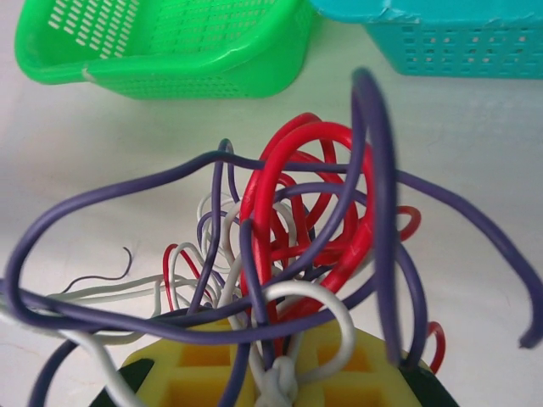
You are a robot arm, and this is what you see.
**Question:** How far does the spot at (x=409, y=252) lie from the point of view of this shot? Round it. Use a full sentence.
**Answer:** The spot at (x=409, y=252) is at a depth of 21 centimeters.

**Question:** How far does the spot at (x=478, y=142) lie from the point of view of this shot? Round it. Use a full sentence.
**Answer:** The spot at (x=478, y=142) is at a depth of 21 centimeters.

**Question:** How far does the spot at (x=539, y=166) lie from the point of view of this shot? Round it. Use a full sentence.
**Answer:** The spot at (x=539, y=166) is at a depth of 20 centimeters.

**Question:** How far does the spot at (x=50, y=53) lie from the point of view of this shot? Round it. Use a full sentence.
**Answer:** The spot at (x=50, y=53) is at a depth of 29 centimeters.

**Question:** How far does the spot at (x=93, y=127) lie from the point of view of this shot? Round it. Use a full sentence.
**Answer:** The spot at (x=93, y=127) is at a depth of 37 centimeters.

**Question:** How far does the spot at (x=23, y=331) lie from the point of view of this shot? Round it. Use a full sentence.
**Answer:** The spot at (x=23, y=331) is at a depth of 33 centimeters.

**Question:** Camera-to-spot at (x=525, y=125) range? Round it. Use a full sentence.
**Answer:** The distance from the camera to the spot at (x=525, y=125) is 21 centimeters.

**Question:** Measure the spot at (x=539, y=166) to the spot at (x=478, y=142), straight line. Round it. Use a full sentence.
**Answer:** The real-world distance between the spot at (x=539, y=166) and the spot at (x=478, y=142) is approximately 4 centimeters.

